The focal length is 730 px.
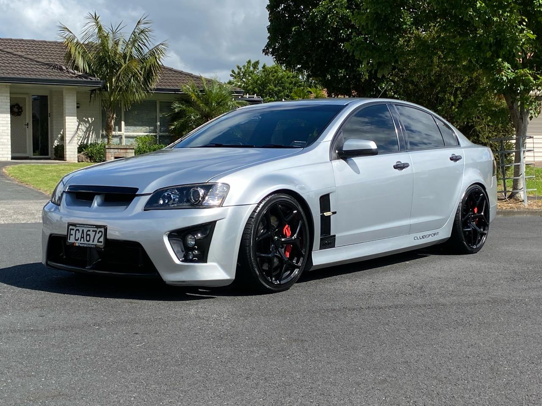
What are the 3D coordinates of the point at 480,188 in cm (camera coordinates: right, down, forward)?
(217, -15, 752)

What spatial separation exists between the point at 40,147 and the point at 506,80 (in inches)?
757

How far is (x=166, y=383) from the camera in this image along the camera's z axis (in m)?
3.41

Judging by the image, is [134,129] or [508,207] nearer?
[508,207]

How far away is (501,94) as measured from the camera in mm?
13164

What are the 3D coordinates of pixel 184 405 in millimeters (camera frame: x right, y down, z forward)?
(-372, 874, 3131)

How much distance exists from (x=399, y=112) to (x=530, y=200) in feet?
26.8

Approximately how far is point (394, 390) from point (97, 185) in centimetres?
280

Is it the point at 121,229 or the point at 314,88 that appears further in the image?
the point at 314,88

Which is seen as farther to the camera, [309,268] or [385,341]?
[309,268]

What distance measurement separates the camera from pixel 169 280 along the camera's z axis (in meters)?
4.96

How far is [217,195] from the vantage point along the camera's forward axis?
197 inches

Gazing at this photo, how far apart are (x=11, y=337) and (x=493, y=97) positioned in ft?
43.6

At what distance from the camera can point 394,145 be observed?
6.61 metres

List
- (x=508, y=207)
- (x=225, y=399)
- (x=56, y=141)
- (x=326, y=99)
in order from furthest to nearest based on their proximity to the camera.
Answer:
(x=56, y=141)
(x=508, y=207)
(x=326, y=99)
(x=225, y=399)

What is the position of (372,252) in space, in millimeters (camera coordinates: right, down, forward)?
(879, 429, 6266)

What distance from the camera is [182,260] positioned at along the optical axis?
4.93 metres

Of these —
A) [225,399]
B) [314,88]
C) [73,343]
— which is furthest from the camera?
[314,88]

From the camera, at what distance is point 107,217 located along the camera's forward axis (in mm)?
5008

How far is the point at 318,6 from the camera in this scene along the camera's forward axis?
24.8 metres

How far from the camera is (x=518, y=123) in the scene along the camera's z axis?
46.1 ft

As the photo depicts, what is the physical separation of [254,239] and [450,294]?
161 centimetres

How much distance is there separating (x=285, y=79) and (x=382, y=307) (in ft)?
227
